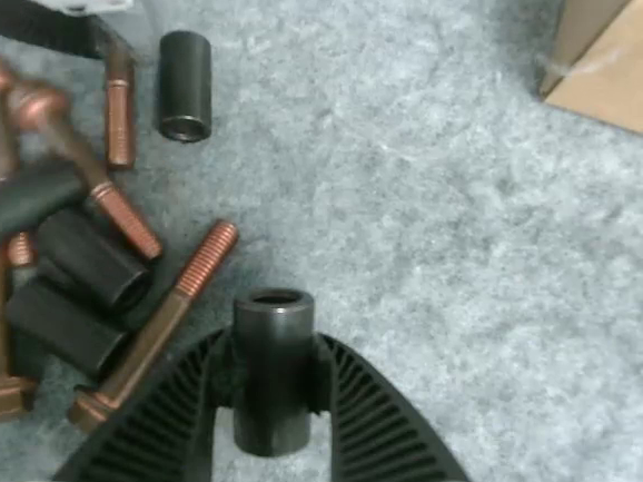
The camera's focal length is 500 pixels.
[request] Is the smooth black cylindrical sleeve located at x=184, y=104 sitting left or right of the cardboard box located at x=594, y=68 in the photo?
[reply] left
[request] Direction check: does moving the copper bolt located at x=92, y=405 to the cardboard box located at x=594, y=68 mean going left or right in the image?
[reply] right
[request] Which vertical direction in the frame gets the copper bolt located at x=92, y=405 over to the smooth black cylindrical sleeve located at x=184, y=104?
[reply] up
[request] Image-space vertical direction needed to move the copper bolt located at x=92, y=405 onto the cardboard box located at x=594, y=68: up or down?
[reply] up
